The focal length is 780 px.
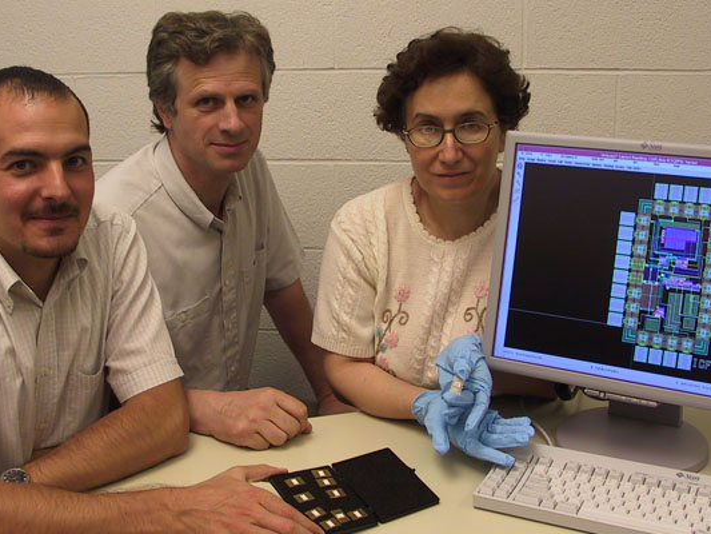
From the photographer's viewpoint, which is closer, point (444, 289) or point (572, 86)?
point (444, 289)

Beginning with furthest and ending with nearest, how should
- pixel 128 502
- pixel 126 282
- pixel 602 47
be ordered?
1. pixel 602 47
2. pixel 126 282
3. pixel 128 502

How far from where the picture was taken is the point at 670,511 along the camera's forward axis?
40.5 inches

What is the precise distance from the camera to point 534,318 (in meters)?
1.23

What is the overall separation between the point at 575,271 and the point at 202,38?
959 mm

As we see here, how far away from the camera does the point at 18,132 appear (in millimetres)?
1218

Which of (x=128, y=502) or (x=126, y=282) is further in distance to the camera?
(x=126, y=282)

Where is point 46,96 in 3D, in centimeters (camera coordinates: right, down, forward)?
(-50, -28, 125)

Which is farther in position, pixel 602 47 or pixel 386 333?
pixel 602 47

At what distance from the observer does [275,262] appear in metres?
2.08

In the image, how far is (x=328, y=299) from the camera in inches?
58.8

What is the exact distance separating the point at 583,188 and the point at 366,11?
3.67ft

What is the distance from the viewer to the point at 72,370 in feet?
4.38

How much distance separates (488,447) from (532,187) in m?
0.40

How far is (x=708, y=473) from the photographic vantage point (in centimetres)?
119

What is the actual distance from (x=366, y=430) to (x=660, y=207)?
59cm

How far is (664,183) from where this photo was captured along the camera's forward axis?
112 centimetres

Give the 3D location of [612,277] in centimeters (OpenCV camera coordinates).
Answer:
(38, 1, 117)

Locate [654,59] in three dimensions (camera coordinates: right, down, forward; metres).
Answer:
(0.76, -0.53, 2.01)

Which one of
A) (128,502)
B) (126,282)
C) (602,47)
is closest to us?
(128,502)

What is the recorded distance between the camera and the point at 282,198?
2.26 metres

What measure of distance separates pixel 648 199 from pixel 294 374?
4.75ft

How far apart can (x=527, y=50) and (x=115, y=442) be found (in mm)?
1447
